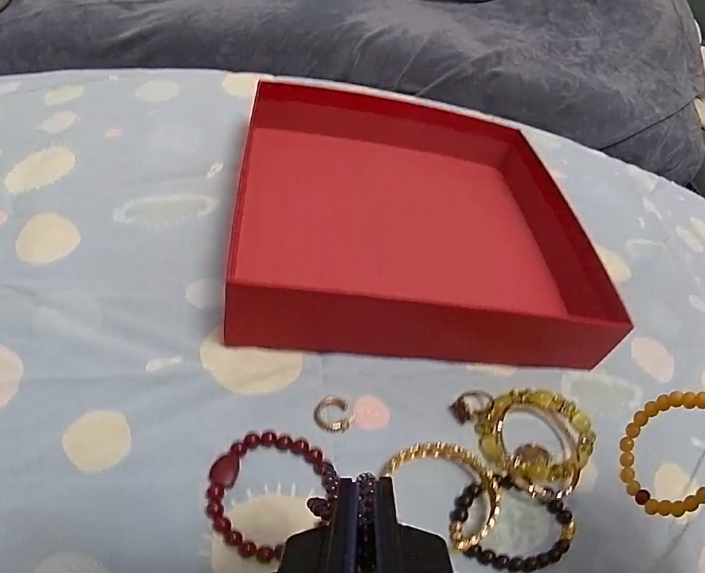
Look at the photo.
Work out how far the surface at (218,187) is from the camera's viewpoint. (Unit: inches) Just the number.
13.7

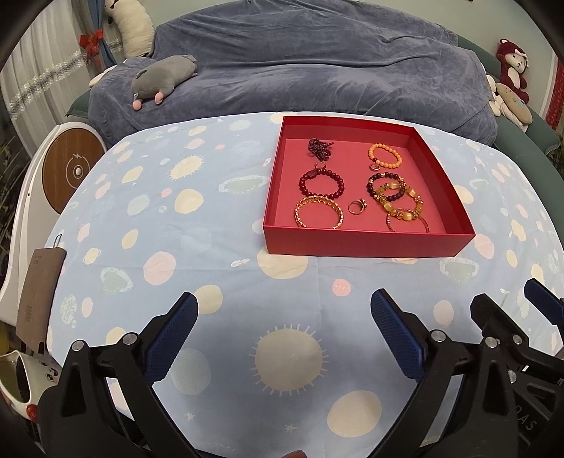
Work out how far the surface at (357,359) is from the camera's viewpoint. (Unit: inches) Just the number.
6.5

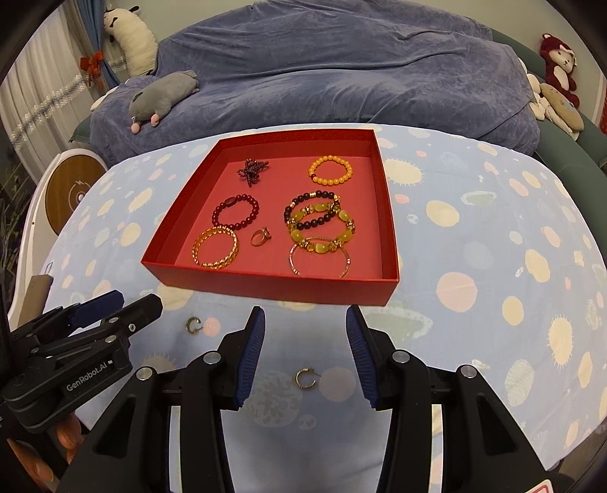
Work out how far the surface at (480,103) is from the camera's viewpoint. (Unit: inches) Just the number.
24.0

